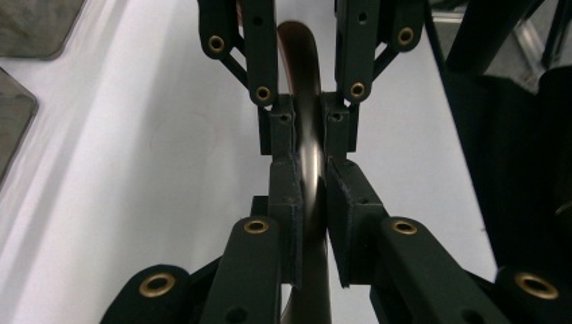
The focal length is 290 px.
Operator: Need depth of the surface at (327,143) from the camera. Roughly is fine. Don't use digits.
Robot: Four inches
Operator: What distance is there between the surface at (564,199) and the surface at (329,201)? Roughly is fine. Don't use digits.
Robot: Nine inches
Operator: What distance is the surface at (70,110) from the camera at? Roughly is fine. Don't use digits.
Robot: Seven inches
Operator: Quick one: depth of the surface at (329,201)? Roughly is fine. Don't use digits.
Robot: Four inches
Operator: Quick one: depth of the surface at (54,170)? Roughly is fine. Don't use digits.
Robot: Seven inches
Operator: which one is more distant the surface at (437,197) or the surface at (564,199)
Robot: The surface at (564,199)
Operator: How far is the surface at (327,143) to the surface at (180,201)? Roughly is fine. Don't use digits.
Robot: Four inches
Operator: What's the depth of the surface at (180,201) in this frame? Roughly is fine. Don't use digits.
Robot: Six inches
